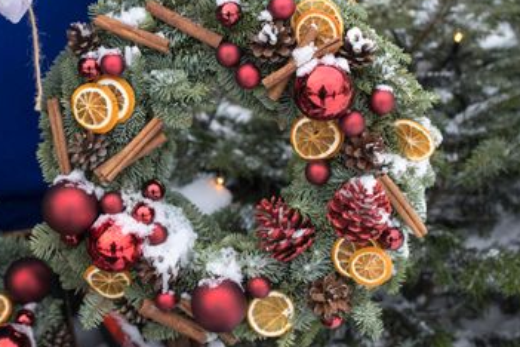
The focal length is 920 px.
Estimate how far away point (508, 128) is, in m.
1.147
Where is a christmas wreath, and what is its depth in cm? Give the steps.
Location: (260, 73)
Endpoints: (46, 85), (425, 230)
Size in pixels = sqrt((425 - 46)**2 + (230 - 85)**2) = 406 px
Actual size ~ 40.2 cm
Depth = focal length * actual size / size in pixels = 920 * 40.2 / 406 = 91.1 cm
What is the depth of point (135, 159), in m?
0.924
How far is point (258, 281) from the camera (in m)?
0.903
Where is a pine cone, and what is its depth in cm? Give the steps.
Location: (360, 209)
Endpoints: (347, 239), (374, 177)
Size in pixels = sqrt((374 - 347)**2 + (239 - 177)**2) = 68 px
Actual size ~ 6.5 cm
Depth = focal length * actual size / size in pixels = 920 * 6.5 / 68 = 87.9 cm
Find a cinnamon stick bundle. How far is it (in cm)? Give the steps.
Location: (132, 33)
Endpoints: (95, 18), (169, 48)
Size in pixels = sqrt((169 - 95)**2 + (48 - 18)**2) = 80 px
Actual size ~ 7.9 cm
Depth = focal length * actual size / size in pixels = 920 * 7.9 / 80 = 90.8 cm
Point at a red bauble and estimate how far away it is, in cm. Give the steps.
Location: (325, 92)
Endpoints: (295, 100), (353, 85)
Size in pixels = sqrt((353 - 295)**2 + (100 - 85)**2) = 60 px
Actual size ~ 5.5 cm
Depth = focal length * actual size / size in pixels = 920 * 5.5 / 60 = 84.3 cm
